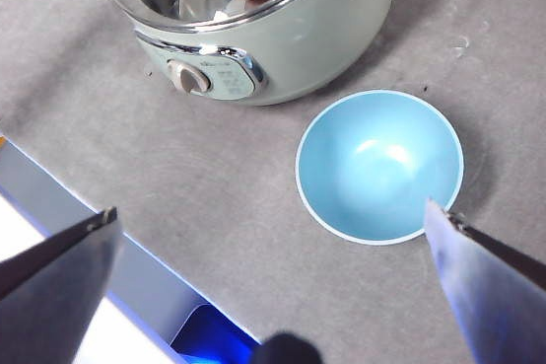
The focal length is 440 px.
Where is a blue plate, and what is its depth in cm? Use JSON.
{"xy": [380, 152], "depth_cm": 37.6}
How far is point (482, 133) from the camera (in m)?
0.367
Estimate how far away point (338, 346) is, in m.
0.335
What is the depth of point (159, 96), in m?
0.493
